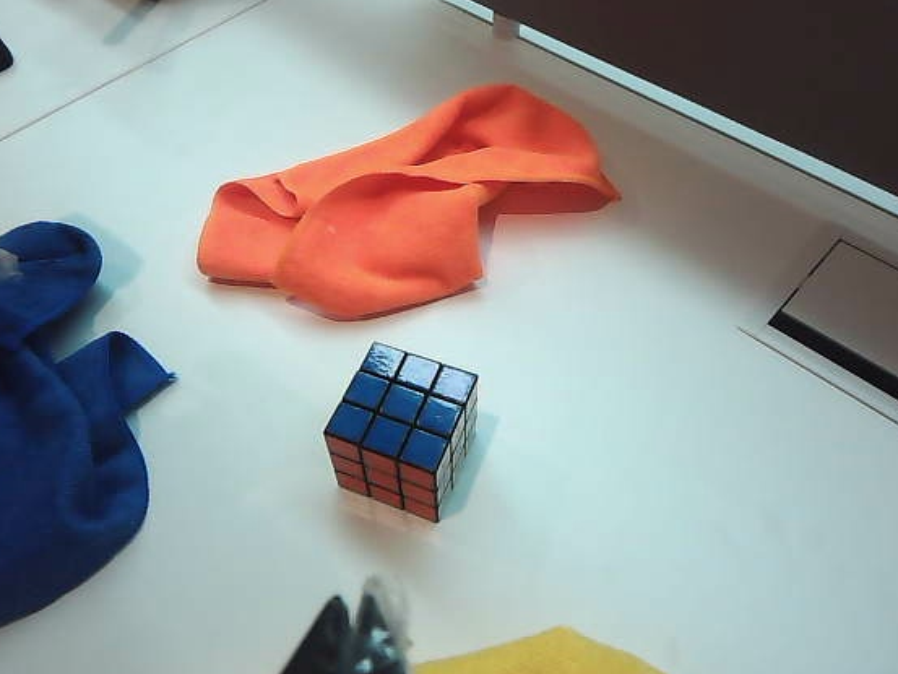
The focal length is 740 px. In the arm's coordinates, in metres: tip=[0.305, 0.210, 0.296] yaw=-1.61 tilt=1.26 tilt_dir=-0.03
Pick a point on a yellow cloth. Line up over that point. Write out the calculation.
Yellow cloth: at (554, 673)
Spot straight below the gripper: below the image
Gap right in the image ≈ 0.055 m
Gap up in the image ≈ 0.055 m
Image right, in the arm's axes = (cos(yaw), sin(yaw)) = (cos(-1.61), sin(-1.61)) = (-0.039, -0.999)
Image up, in the arm's axes = (-sin(yaw), cos(yaw)) = (0.999, -0.039)
Move = gap right × image right + gap up × image up = 0.055 × (-0.039, -0.999) + 0.055 × (0.999, -0.039) = (0.053, -0.057) m
New position = tip + move = (0.305, 0.210) + (0.053, -0.057) = (0.358, 0.153) m
Length of the move = √(0.053² + (-0.057)²) = 0.078 m
Lined up before moving (within 0.02 m)? 0.078 ≥ 0.02, so no
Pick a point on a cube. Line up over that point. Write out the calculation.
Cube: at (400, 431)
Spot straight below the gripper: below the image
Gap right in the image ≈ -0.010 m
Gap up in the image ≈ 0.152 m
Image right, in the arm's axes = (cos(yaw), sin(yaw)) = (cos(-1.61), sin(-1.61)) = (-0.039, -0.999)
Image up, in the arm's axes = (-sin(yaw), cos(yaw)) = (0.999, -0.039)
Move = gap right × image right + gap up × image up = -0.010 × (-0.039, -0.999) + 0.152 × (0.999, -0.039) = (0.152, 0.004) m
New position = tip + move = (0.305, 0.210) + (0.152, 0.004) = (0.457, 0.214) m
Length of the move = √(0.152² + 0.004²) = 0.152 m
Lined up before moving (within 0.02 m)? 0.152 ≥ 0.02, so no
